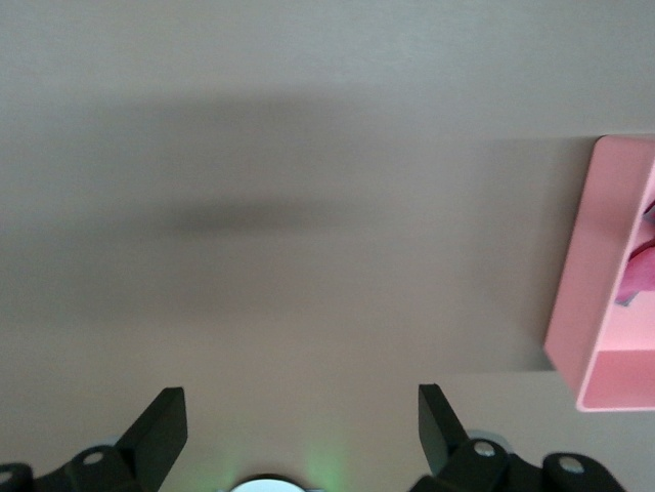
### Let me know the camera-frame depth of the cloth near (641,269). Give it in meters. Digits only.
0.487

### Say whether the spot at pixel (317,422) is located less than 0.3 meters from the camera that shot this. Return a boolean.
false

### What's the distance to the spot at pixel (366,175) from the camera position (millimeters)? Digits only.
458

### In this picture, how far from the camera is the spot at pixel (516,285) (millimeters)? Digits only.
520

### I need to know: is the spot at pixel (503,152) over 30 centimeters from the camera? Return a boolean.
true

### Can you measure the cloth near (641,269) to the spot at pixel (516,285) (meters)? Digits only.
0.146

